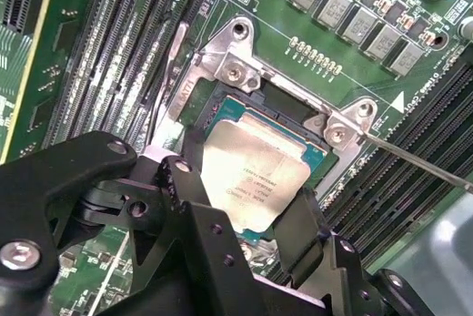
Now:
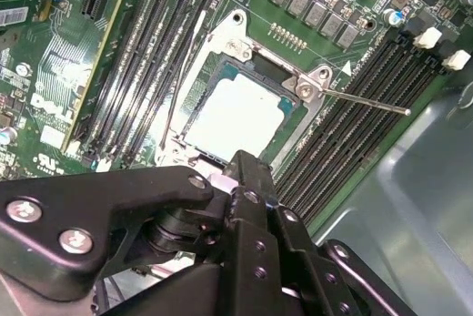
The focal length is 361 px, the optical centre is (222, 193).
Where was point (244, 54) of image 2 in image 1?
[249, 82]
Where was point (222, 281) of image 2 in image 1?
on the gripper
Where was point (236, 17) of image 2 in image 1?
[237, 28]
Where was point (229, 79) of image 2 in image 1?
[232, 120]
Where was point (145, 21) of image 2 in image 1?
[101, 33]
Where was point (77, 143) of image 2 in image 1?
hidden
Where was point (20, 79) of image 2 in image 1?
out of view
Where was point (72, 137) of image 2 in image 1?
hidden
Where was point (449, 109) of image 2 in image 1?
out of view
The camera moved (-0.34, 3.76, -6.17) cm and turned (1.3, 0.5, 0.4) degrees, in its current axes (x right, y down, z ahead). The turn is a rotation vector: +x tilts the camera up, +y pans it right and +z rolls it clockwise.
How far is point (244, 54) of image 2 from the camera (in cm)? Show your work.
In image 1: (249, 82)
Lens distortion: small
With the camera's turn undone = (249, 82) rotated by (-1.3, -0.5, -0.4) degrees = (245, 91)
Shift in y = 91 − 54 = 37 px
Pixels from centre = 91 − 193 = -102 px
Depth = (focal length × move down − pixels from centre × move ahead) ÷ shift = (361 × 3.76 − (-102) × (-6.17)) ÷ 37 = (1357.36 − 629.34) ÷ 37 = 728.02 ÷ 37 = 19.7 cm
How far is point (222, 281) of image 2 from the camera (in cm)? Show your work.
In image 1: it moves with the camera, so can't triangulate
Depth ≈ 8.1 cm
